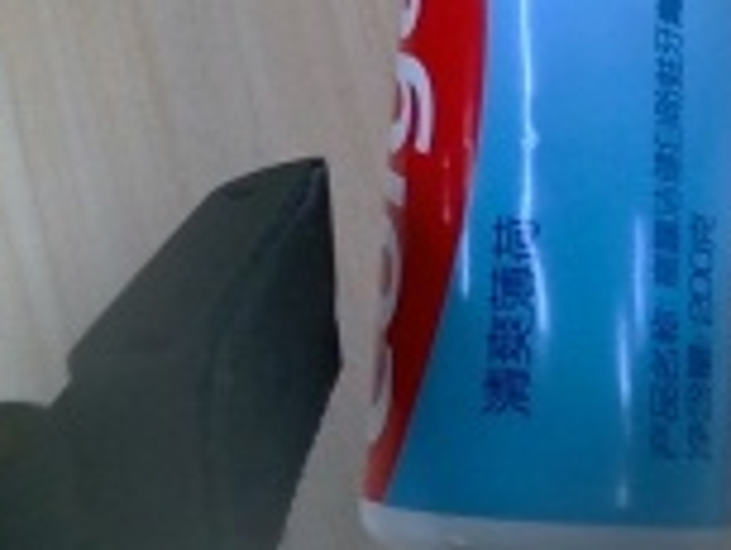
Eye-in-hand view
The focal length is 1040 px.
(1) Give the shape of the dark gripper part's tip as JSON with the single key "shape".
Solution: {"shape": "angular, tapering to a point"}
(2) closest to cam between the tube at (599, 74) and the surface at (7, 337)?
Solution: The tube at (599, 74).
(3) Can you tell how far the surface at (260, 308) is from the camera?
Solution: 0.081 meters.
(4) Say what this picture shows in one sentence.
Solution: A dark gripper finger is next to a shiny blue and red toothpaste tube with Chinese writing on a light wooden-looking surface.
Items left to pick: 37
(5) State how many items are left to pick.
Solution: 37 items
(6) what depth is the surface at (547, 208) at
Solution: 0.096 meters.
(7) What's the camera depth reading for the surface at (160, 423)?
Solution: 0.071 meters.
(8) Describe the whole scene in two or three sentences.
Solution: A blue and red tube with dark Chinese lettering and part of a white logo lies on the right, on a pale wood-grained surface. A dark, angular gripper finger reaches in from the lower left, with its tip close to the red part of the packaging. The image is somewhat blurry, and bright reflections run along the shiny blue side.
